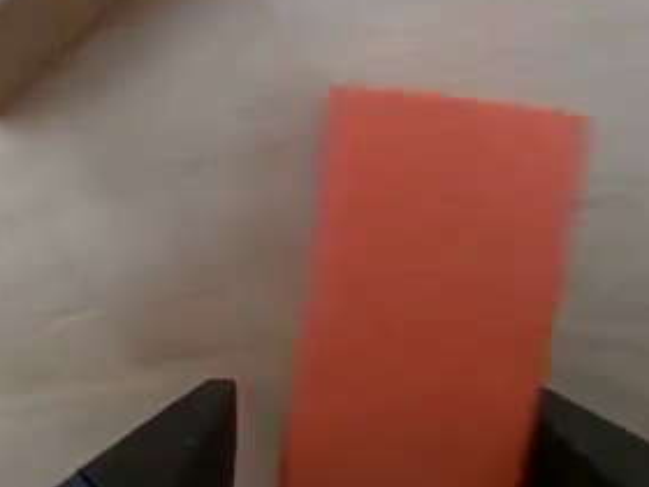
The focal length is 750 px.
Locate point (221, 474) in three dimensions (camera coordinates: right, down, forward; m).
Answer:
(-0.013, 0.028, 0.090)

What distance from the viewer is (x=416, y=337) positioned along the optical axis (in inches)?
3.58

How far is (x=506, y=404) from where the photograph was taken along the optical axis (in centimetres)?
9.1

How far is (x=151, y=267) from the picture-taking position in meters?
0.119

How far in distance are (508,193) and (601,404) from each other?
50 mm

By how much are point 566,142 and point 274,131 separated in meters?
0.046

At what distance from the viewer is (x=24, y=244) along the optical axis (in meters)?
0.119

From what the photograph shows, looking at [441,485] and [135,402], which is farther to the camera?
[135,402]

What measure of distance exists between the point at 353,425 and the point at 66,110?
0.067 m

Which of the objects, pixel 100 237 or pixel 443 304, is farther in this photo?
pixel 100 237

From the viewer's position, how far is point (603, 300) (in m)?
0.121

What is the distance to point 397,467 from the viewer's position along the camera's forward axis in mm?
92

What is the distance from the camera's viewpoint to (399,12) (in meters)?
0.117

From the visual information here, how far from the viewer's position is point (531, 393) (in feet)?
0.300

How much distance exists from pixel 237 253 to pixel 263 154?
0.016 meters

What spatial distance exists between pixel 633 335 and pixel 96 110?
92 mm

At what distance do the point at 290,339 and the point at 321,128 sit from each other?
34mm

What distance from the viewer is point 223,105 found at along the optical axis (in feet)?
0.385

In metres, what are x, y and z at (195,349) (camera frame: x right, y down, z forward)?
(-0.021, 0.017, 0.120)

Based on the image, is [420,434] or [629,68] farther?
[629,68]

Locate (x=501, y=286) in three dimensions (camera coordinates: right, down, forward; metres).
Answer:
(0.021, 0.005, 0.091)
